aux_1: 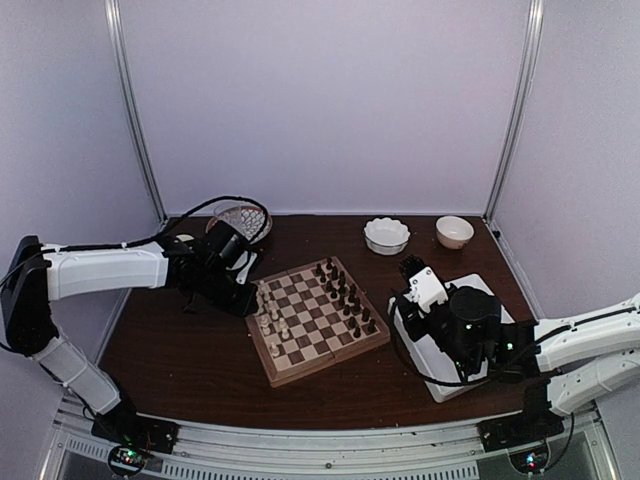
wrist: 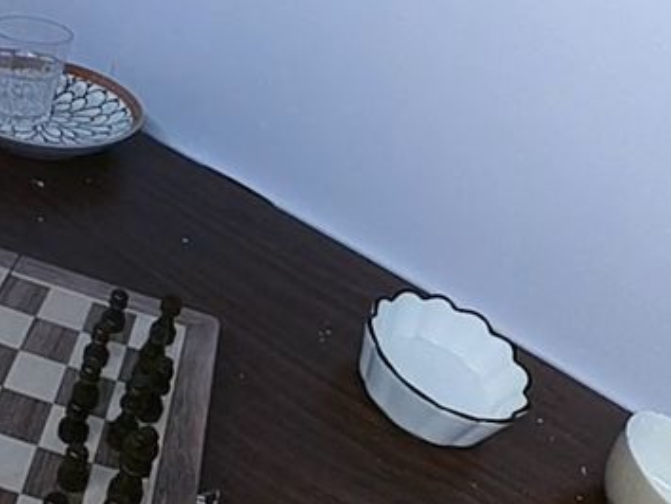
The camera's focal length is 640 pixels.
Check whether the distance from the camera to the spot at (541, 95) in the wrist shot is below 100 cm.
yes
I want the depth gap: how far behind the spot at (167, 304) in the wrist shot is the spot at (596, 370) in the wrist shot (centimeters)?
25.7 cm
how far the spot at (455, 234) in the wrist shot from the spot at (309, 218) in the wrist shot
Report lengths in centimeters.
15.5 cm
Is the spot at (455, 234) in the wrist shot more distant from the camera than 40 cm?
yes
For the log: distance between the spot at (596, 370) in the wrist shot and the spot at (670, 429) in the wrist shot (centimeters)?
15.5 cm
